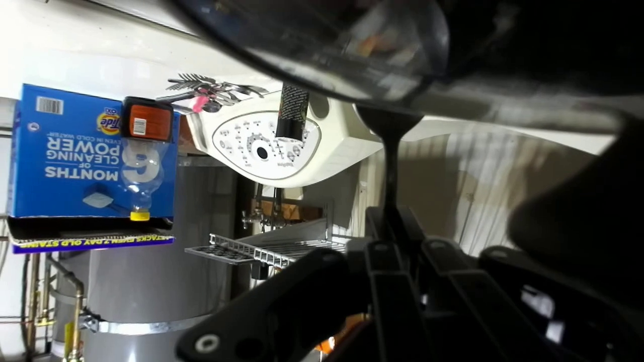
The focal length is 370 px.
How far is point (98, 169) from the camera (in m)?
0.750
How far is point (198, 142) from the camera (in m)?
0.886
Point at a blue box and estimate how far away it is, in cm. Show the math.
Location: (66, 176)
Endpoints: (69, 216), (78, 93)
Apparent span = √((78 - 69)² + (216 - 93)²) = 123 px
True span ≈ 24.3 cm
Depth = focal length × true span / apparent span = 370 × 24.3 / 123 = 73.1 cm
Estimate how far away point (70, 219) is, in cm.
73.0
